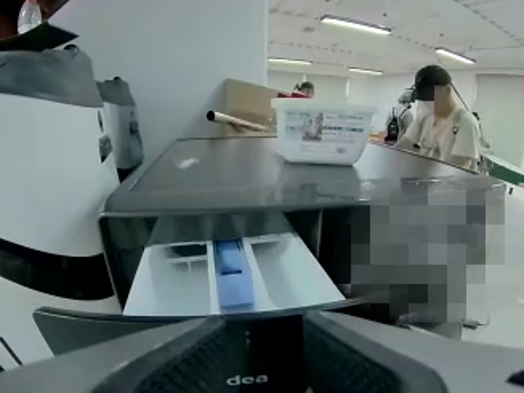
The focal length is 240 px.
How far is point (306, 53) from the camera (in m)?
4.525
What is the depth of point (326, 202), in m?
0.220
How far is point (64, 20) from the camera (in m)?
1.026
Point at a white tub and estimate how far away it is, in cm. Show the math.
Location: (324, 132)
Opposite edges: (278, 129), (367, 134)
Size in the image = √((367 − 278)² + (134 − 129)²) = 89 px
Real size ≈ 14.0 cm
Distance = focal length × real size ÷ size in the image = 240 × 14.0 ÷ 89 = 37.8 cm
